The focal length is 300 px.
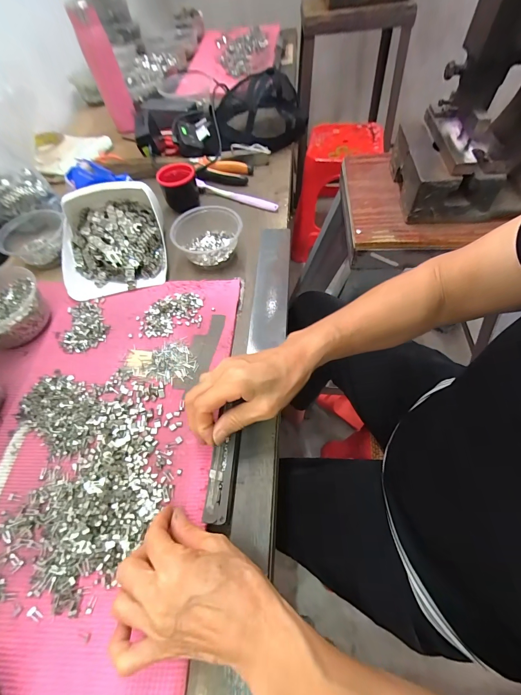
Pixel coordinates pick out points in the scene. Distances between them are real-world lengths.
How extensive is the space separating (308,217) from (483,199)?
854 mm

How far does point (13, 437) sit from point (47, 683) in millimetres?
226

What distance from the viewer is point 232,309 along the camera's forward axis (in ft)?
1.379

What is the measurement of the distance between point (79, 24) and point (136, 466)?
84.0cm

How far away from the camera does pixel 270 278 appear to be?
44.2 centimetres

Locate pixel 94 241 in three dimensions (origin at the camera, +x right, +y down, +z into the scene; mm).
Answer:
(-251, -160, 453)

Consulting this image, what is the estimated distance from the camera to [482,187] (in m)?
0.487

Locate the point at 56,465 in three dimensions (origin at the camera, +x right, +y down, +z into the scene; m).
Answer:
(-0.219, 0.127, 0.322)

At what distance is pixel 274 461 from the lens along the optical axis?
0.323 m

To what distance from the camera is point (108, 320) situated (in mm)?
420

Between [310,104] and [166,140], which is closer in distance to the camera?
[166,140]

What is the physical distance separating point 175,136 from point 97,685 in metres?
0.813

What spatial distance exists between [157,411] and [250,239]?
308mm

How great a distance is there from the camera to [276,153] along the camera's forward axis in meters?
0.627

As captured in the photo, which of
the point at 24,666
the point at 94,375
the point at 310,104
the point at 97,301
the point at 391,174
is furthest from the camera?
the point at 310,104

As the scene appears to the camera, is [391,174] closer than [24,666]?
No

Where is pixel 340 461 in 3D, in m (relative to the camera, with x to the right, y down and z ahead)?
(0.145, 0.206, 0.542)

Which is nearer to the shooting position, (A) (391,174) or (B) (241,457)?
(B) (241,457)

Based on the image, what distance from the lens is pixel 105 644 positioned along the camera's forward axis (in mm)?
246

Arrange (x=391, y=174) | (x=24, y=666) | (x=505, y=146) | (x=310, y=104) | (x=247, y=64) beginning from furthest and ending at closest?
1. (x=310, y=104)
2. (x=247, y=64)
3. (x=391, y=174)
4. (x=505, y=146)
5. (x=24, y=666)

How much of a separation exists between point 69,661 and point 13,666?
45mm

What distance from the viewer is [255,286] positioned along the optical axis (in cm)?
43.9

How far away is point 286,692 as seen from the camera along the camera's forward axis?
0.191m
